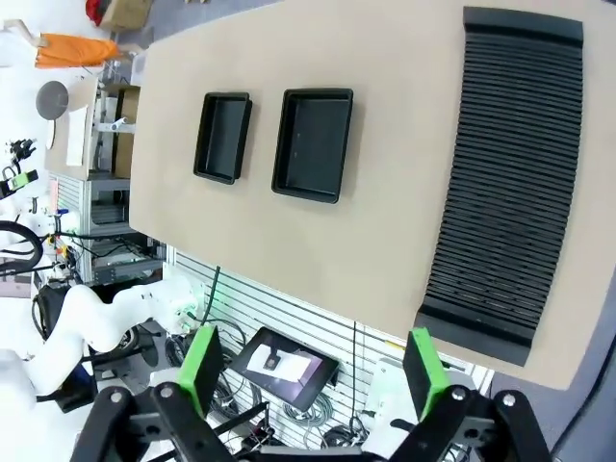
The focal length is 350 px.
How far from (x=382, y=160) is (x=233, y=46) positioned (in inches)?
17.78

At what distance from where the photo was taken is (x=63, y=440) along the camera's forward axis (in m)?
2.005

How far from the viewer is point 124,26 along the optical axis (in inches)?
89.49

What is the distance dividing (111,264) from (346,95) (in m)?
2.170

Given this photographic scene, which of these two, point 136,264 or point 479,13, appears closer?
point 479,13

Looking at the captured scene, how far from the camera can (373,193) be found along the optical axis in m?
0.545

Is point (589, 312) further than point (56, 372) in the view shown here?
No

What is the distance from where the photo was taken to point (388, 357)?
705 mm

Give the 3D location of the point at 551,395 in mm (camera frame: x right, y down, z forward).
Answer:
(1055, 677, 1114)

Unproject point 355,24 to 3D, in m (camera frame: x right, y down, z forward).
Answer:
(0.084, -0.377, 0.520)

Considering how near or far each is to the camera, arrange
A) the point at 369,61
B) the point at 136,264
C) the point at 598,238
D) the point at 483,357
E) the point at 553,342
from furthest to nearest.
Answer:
1. the point at 136,264
2. the point at 369,61
3. the point at 483,357
4. the point at 553,342
5. the point at 598,238

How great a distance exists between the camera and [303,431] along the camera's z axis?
86.2cm

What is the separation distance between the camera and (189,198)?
2.670 ft

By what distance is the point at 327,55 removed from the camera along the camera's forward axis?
559mm

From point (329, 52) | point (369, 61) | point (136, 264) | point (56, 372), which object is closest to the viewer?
point (369, 61)

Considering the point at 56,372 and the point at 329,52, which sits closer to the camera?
the point at 329,52

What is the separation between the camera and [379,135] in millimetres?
526

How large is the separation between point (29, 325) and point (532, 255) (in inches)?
129.93

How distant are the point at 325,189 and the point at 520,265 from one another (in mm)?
341

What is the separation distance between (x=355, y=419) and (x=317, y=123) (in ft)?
2.191

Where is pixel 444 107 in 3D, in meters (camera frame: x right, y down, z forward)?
(0.204, -0.197, 0.462)

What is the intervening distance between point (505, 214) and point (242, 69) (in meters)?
0.590

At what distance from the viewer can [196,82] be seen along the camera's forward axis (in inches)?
30.00
